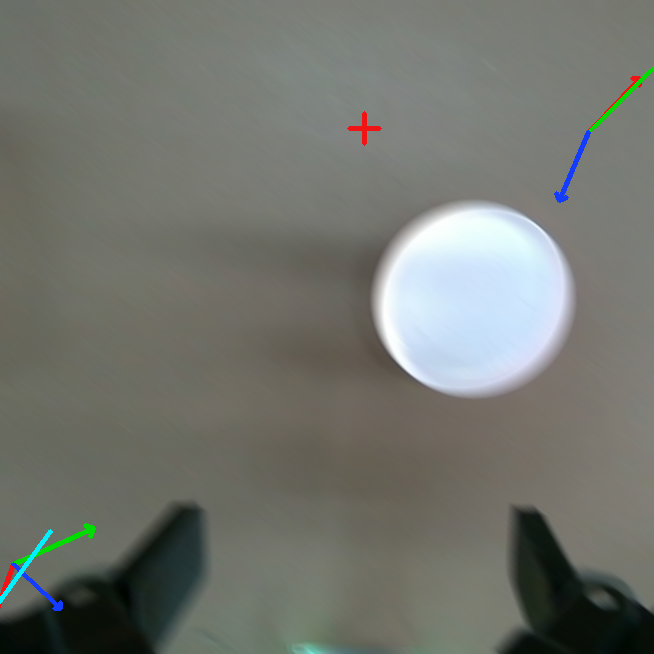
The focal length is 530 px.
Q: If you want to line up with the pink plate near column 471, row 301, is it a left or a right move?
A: Right.
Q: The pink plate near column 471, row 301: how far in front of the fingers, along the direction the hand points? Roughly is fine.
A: Still 0.35 meters.
